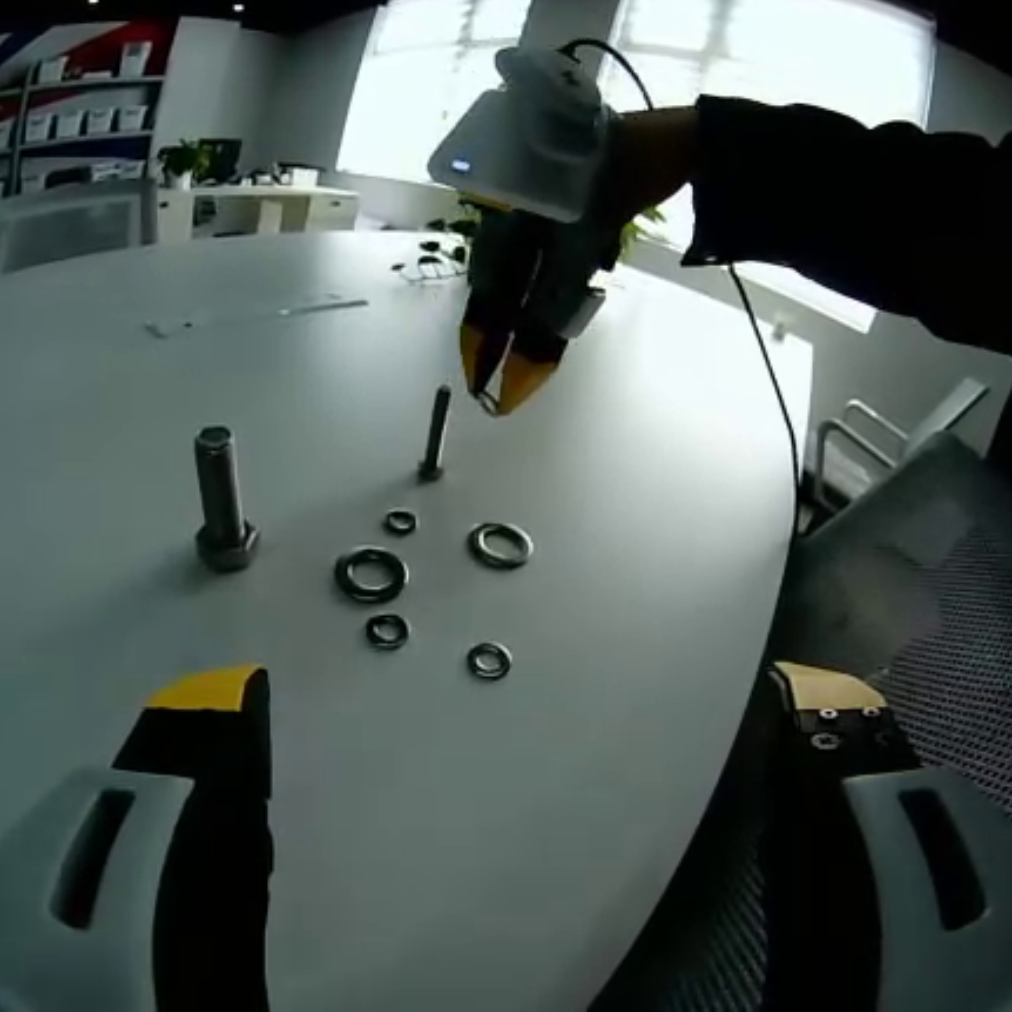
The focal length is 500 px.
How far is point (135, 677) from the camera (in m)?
0.146
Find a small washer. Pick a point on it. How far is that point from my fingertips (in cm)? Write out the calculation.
Where the fingertips would meet: at (513, 691), depth ≈ 11.6 cm
Small washer: at (482, 531), depth ≈ 28.1 cm
Forward = object depth - fingertip depth = 28.1 - 11.6 = 16.5 cm
Right of the fingertips ≈ -1.3 cm
Down from the fingertips ≈ -1.7 cm
Distance = √(forward² + right² + down²) = √(16.5² + (-1.3)² + (-1.7)²) = 16.6 cm
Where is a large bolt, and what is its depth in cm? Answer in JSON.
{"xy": [226, 536], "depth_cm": 20.8}
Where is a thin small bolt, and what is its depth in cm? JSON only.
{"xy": [430, 470], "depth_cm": 32.0}
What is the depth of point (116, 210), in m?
0.692
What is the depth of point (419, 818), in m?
0.138
